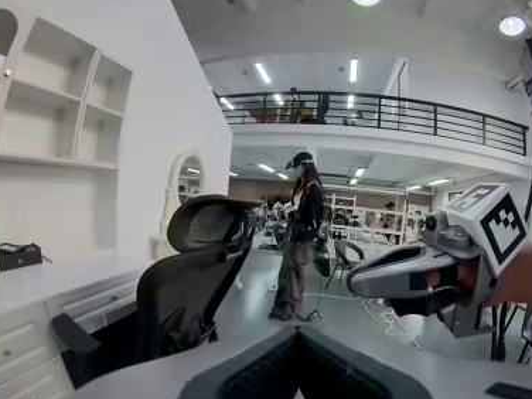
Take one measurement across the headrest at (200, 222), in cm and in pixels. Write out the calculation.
Physical size: about 23.6 cm
Endpoints: (167, 229), (256, 211)
Size in pixels = sqrt((256 - 167)^2 + (229 - 211)^2) = 91 px
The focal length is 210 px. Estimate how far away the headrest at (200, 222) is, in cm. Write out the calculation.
Distance = focal length * physical size / size in pixels = 210 * 23.6 / 91 = 54.5 cm
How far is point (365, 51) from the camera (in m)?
4.386
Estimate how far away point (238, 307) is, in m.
2.123
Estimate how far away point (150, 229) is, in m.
1.595
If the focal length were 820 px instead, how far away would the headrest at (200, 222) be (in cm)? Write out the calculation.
Distance = focal length * physical size / size in pixels = 820 * 23.6 / 91 = 212.7 cm
